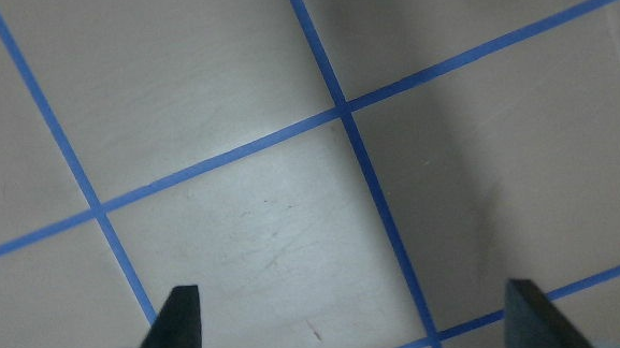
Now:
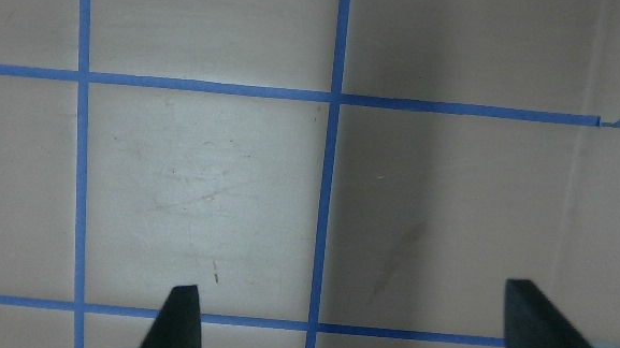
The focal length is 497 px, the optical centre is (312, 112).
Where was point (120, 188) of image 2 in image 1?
hidden
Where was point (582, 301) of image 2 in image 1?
out of view
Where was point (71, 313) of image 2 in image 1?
out of view
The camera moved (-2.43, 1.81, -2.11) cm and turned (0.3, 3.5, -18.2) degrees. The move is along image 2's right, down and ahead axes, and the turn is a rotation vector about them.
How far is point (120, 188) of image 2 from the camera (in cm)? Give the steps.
In image 1: hidden, so can't triangulate
Estimated depth ≈ 49.4 cm
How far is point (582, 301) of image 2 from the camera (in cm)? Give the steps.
In image 1: out of view, so can't triangulate
Estimated depth ≈ 51.1 cm
